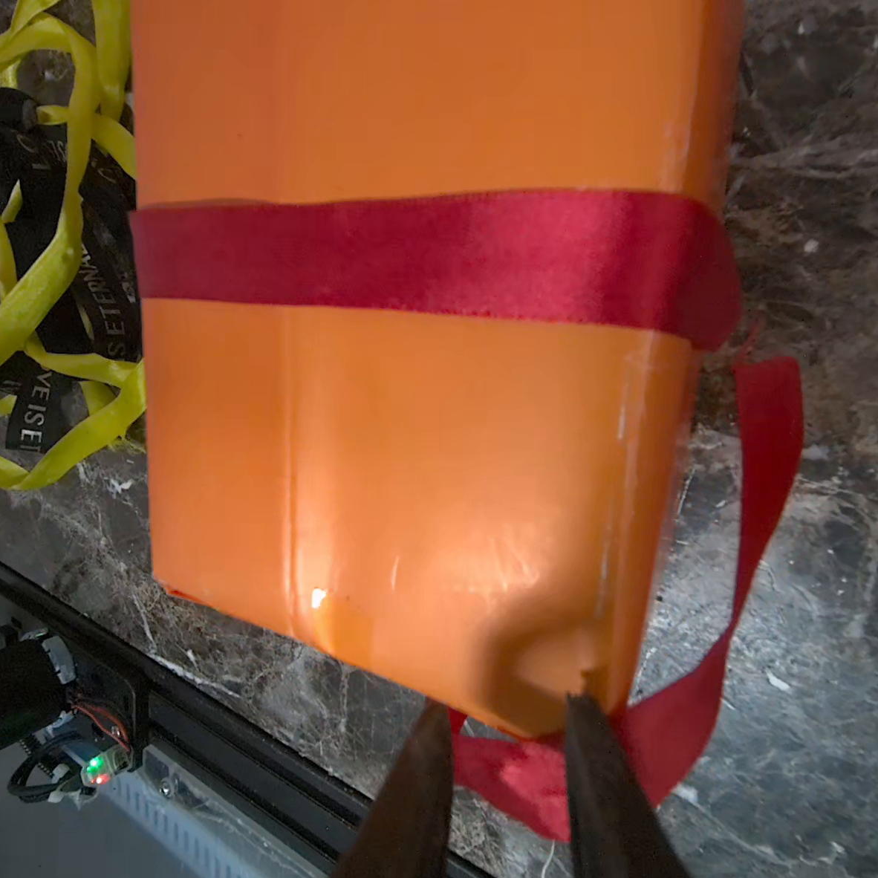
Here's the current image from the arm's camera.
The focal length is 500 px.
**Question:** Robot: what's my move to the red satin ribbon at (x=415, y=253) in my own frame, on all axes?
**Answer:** 1.8 centimeters left, 7.5 centimeters up and 3.8 centimeters forward

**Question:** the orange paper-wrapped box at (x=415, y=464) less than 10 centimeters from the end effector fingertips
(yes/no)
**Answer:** yes

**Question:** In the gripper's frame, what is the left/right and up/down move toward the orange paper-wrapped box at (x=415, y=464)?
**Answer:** 1.9 centimeters left and 3.8 centimeters up

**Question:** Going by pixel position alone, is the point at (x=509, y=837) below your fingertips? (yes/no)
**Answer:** yes

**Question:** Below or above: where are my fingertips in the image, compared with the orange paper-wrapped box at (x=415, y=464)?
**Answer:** below

